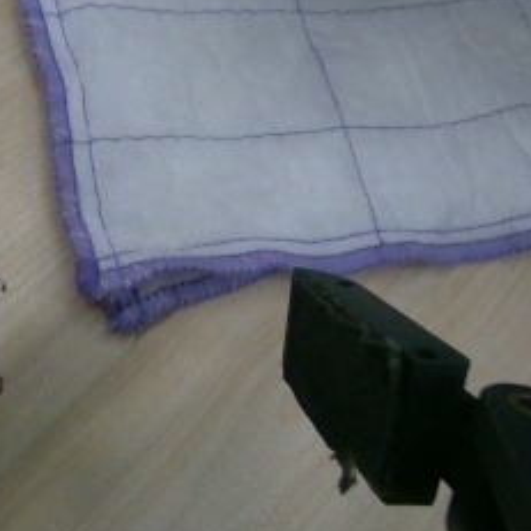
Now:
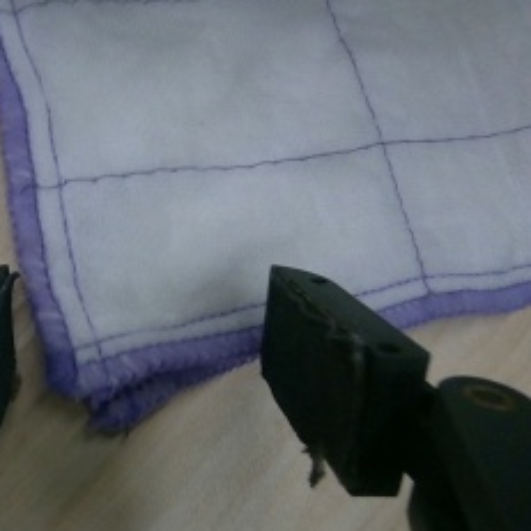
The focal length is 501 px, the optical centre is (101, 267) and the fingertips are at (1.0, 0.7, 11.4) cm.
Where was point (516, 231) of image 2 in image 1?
[453, 200]
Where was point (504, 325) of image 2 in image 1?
[448, 278]
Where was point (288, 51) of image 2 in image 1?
[270, 54]
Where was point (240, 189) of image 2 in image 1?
[229, 154]
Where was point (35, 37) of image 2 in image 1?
[74, 34]
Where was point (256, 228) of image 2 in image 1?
[242, 183]
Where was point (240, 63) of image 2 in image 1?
[231, 60]
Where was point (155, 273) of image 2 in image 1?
[162, 209]
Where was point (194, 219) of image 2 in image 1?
[193, 173]
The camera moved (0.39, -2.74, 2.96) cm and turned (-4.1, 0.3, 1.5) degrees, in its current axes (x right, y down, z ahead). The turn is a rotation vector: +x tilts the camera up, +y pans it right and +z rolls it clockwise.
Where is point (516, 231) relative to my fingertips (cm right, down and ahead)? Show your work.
Match in image 1: (453, 200)
Lens distortion: small
With the camera's turn undone = (453, 200) rotated by (4.1, -0.3, -1.5) degrees = (451, 154)
Disparity in y = 154 - 231 = -77 px
Pixels from centre = 154 - 267 = -113 px
Depth = (focal length × move down - pixels from centre × move ahead) / disparity = (501 × (-2.74) - (-113) × 2.96) / (-77) = (-1372.74 - (-334.48)) / (-77) = -1038.26 / (-77) = 13.5 cm
Right of the camera = (x - centre x) × depth / focal length = (516 - 101) × 13.5 / 501 = 11.2 cm
Down from the camera = (y - centre y) × depth / focal length = (231 - 267) × 13.5 / 501 = -1.0 cm
From the fingertips = (right, down, depth) - fingertips = (11.2, -1.0, 13.5) - (1.0, 0.7, 11.4) = (10.2, -1.7, 2.1) cm
Is that point where the fingertips would close? no
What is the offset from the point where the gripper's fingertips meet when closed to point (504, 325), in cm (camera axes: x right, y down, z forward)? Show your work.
Match in image 1: (448, 278)
Lens distortion: small
With the camera's turn undone = (448, 278) rotated by (4.1, -0.3, -1.5) degrees = (444, 233)
Disparity in y = 233 - 325 = -92 px
Pixels from centre = 233 - 267 = -34 px
Depth = (focal length × move down - pixels from centre × move ahead) / disparity = (501 × (-2.74) - (-34) × 2.96) / (-92) = (-1372.74 - (-100.64)) / (-92) = -1272.1 / (-92) = 13.8 cm
Right of the camera ≈ 11.3 cm
Down from the camera ≈ 1.6 cm
From the fingertips = (right, down, depth) - fingertips = (11.3, 1.6, 13.8) - (1.0, 0.7, 11.4) = (10.3, 0.9, 2.4) cm
Is that point where the fingertips would close? no
